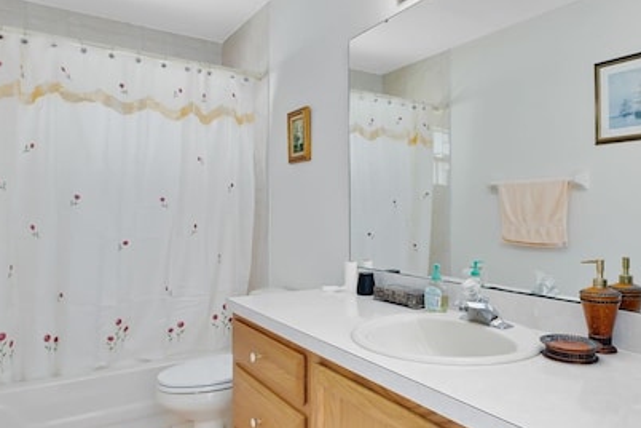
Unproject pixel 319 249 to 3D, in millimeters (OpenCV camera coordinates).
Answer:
(2, 176, 2342)

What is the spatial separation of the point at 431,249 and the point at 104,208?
1750mm

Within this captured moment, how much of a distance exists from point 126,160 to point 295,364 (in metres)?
1.73

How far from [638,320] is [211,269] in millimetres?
2227

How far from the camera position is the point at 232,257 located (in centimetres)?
285

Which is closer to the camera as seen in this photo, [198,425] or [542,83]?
[542,83]

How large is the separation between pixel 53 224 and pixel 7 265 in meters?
0.27

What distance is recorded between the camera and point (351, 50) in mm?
2068

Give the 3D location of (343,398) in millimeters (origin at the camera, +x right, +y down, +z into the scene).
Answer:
(58, 445, 1149)

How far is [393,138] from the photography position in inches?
74.1

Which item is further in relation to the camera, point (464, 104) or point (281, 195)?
point (281, 195)

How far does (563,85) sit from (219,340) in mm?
2290

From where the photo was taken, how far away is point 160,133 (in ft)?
8.88

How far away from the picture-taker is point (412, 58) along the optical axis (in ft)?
5.79

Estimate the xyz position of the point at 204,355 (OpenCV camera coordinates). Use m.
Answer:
(-0.66, 0.81, 2.78)

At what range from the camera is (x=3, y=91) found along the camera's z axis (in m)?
2.38

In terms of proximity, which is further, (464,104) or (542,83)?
(464,104)

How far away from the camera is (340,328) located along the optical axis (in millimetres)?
1353

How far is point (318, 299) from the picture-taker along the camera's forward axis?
1.83 metres

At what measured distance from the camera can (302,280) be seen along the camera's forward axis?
248 centimetres

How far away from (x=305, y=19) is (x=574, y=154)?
65.6 inches

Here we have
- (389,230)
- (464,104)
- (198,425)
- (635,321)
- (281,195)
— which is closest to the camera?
(635,321)

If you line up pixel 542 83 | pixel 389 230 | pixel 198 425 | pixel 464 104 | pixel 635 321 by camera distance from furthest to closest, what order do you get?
1. pixel 198 425
2. pixel 389 230
3. pixel 464 104
4. pixel 542 83
5. pixel 635 321
